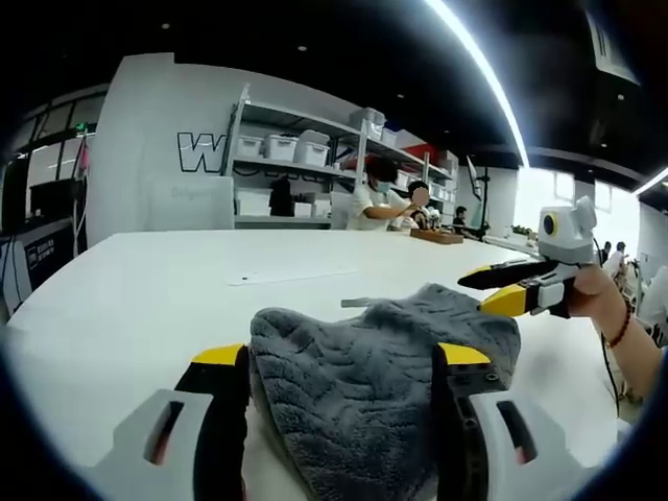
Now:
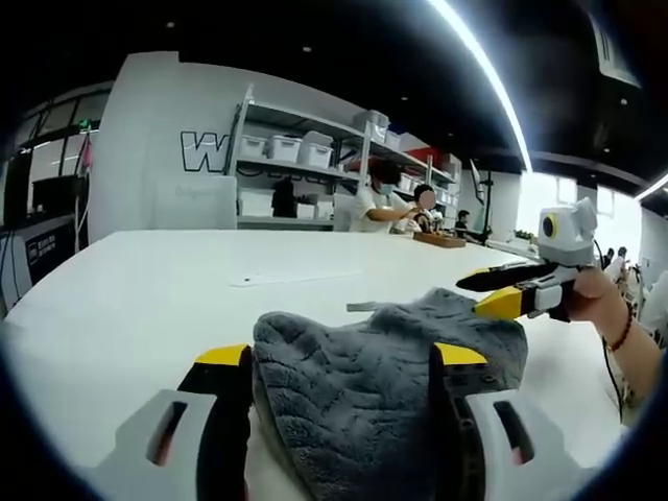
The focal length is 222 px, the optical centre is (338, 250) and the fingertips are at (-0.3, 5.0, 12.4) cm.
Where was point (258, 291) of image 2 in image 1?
[255, 290]
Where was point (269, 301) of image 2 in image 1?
[266, 298]
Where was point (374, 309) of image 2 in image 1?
[367, 305]
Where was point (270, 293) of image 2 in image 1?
[268, 291]
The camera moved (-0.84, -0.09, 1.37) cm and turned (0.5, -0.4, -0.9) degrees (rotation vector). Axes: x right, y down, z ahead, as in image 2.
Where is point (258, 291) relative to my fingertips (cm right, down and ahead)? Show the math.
Match in image 1: (255, 290)
Lens distortion: small
Without the rotation = (255, 290) rotated by (-0.5, 0.4, 0.9) degrees = (256, 291)
Shift in x = 256 - 258 = -2 px, too small to triangulate
Estimated depth ≈ 33.0 cm
Right of the camera ≈ -12.6 cm
Down from the camera ≈ 6.6 cm
Offset = (right, down, depth) - fingertips = (-12.6, 6.6, 33.0) - (-0.3, 5.0, 12.4) = (-12.3, 1.6, 20.6) cm
Is that point where the fingertips would close? no
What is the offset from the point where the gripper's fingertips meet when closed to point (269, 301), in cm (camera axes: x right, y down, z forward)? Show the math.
Match in image 1: (266, 298)
Lens distortion: small
Without the rotation = (266, 298) rotated by (-0.5, 0.4, 0.9) degrees = (267, 299)
Shift in x = 267 - 269 = -2 px, too small to triangulate
Estimated depth ≈ 30.6 cm
Right of the camera ≈ -10.0 cm
Down from the camera ≈ 7.4 cm
Offset = (right, down, depth) - fingertips = (-10.0, 7.4, 30.6) - (-0.3, 5.0, 12.4) = (-9.7, 2.4, 18.2) cm
Is that point where the fingertips would close? no
